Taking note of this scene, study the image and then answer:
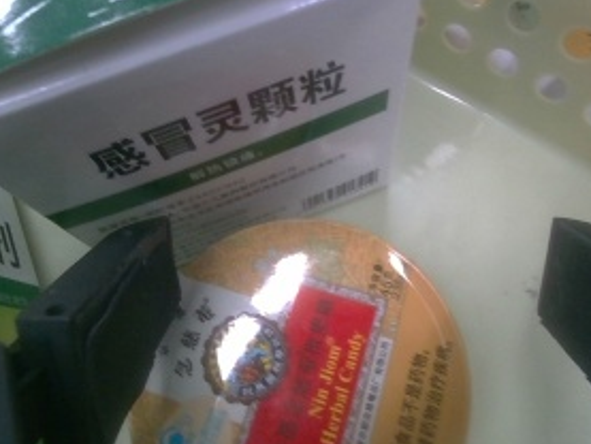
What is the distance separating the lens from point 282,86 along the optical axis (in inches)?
3.15

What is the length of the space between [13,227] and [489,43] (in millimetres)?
147

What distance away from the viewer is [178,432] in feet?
0.305

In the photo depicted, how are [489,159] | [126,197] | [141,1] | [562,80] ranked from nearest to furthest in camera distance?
[141,1] < [126,197] < [562,80] < [489,159]

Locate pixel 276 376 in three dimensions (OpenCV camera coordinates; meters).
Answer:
(-0.004, 0.032, 0.095)

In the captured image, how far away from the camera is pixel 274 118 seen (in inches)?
3.42

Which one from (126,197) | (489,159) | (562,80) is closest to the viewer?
(126,197)

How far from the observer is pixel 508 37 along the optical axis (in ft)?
0.396

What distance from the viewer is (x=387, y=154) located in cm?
11.7

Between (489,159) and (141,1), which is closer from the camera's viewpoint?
(141,1)

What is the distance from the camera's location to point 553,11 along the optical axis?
0.108 metres

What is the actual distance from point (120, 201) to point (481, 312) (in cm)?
9.4

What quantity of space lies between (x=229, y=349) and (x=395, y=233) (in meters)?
0.060

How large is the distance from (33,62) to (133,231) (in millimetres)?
36

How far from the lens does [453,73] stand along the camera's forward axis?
0.143 m

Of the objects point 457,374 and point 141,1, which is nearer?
point 141,1

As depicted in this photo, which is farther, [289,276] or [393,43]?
[289,276]

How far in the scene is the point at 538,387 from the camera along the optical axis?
11.4 cm

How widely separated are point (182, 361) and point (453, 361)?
0.056 m

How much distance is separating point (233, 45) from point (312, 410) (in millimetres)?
69

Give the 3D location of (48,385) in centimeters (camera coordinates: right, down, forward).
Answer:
(-3.2, 2.1, 6.1)

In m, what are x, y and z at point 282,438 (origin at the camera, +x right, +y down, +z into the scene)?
(-0.002, 0.042, 0.091)

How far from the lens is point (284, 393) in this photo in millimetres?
94
